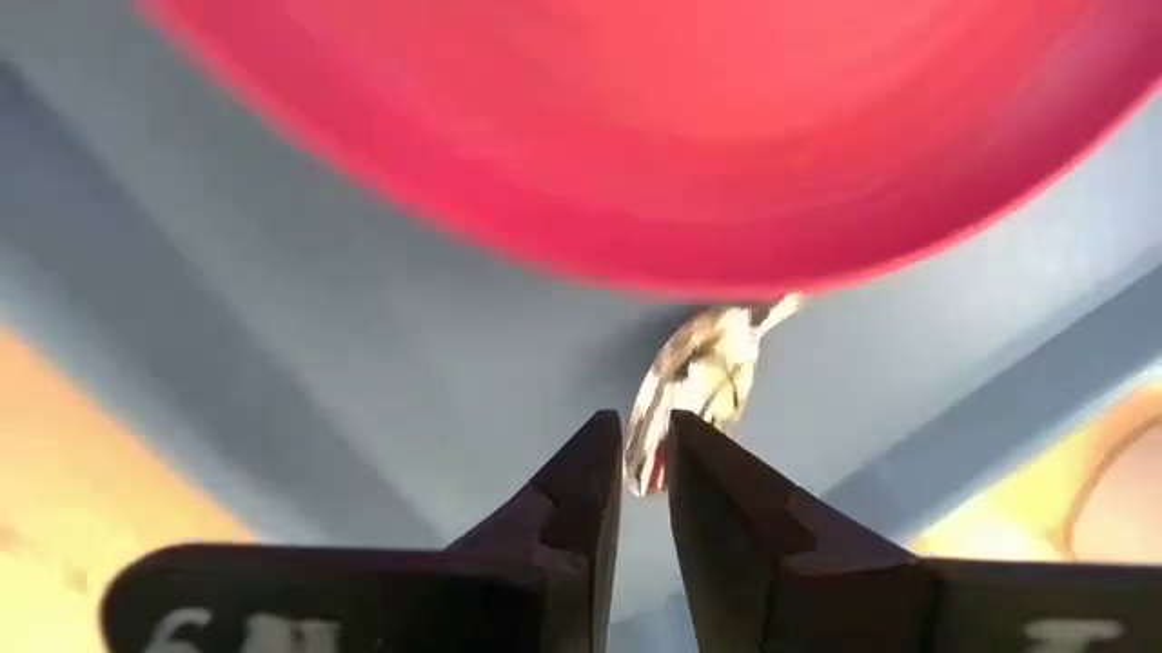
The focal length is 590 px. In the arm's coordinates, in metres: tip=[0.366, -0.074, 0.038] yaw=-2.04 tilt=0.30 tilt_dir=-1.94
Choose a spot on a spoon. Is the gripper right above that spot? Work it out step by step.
Spoon: at (699, 369)
Going straight down, the gripper lands at: (578, 359)
Offset right in the image: about 0.028 m
Offset up in the image: about -0.003 m
Image right, in the arm's axes = (cos(yaw), sin(yaw)) = (cos(-2.04), sin(-2.04)) = (-0.452, -0.892)
Image up, in the arm's axes = (-sin(yaw), cos(yaw)) = (0.892, -0.452)
Move = offset right * image right + offset up * image up = 0.028 * (-0.452, -0.892) + (-0.003) * (0.892, -0.452) = (-0.015, -0.024) m
Target = tip + move = (0.366, -0.074) + (-0.015, -0.024) = (0.351, -0.098) m
Distance to move = sqrt((-0.015)^2 + (-0.024)^2) = 0.028 m
Lined up (within 0.02 m)? 0.028 >= 0.02, so no
